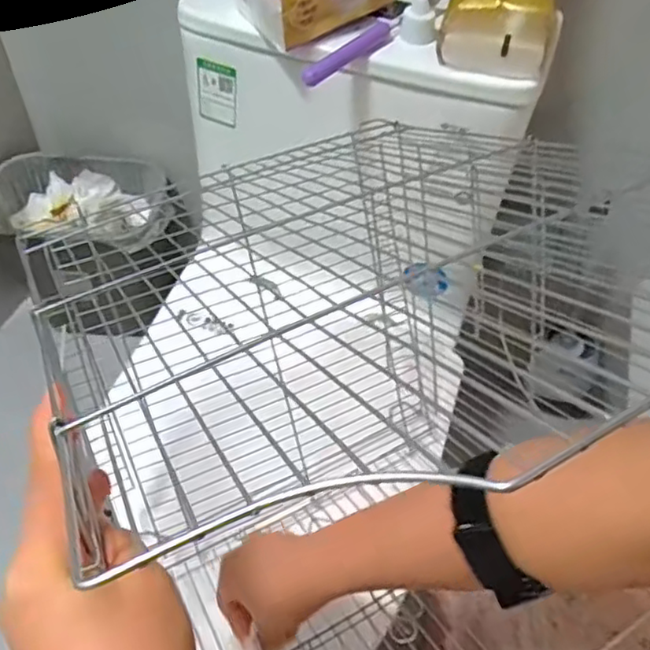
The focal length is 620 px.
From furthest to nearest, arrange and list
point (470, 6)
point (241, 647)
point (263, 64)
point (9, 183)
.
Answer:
point (9, 183), point (263, 64), point (470, 6), point (241, 647)

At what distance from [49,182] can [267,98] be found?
632 mm

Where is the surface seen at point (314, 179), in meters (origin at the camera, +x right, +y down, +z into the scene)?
(-0.010, -0.144, 0.612)

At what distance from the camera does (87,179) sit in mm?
1113

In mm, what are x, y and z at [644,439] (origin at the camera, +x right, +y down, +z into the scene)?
(150, 54, 292)

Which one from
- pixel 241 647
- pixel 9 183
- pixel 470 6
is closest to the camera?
pixel 241 647

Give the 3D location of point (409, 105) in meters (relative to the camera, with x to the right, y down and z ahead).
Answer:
(0.081, -0.210, 0.595)

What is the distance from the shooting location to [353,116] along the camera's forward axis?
62.2cm

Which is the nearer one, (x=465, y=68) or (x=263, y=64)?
(x=465, y=68)

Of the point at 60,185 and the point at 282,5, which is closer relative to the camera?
the point at 282,5

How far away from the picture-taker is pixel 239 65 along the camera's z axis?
2.051ft

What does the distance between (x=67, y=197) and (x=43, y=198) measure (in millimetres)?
41

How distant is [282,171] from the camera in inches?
24.30

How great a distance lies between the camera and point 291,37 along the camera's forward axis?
565 mm

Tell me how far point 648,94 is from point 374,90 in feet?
1.79

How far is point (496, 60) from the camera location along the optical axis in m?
0.54

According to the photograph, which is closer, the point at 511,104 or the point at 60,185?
the point at 511,104

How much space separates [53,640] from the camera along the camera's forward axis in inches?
8.01

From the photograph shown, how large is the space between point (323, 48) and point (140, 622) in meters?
0.53

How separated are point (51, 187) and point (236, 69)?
0.62m

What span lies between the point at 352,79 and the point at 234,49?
0.406 feet

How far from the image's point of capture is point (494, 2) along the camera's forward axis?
1.693 ft

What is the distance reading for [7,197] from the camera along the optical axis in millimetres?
1079
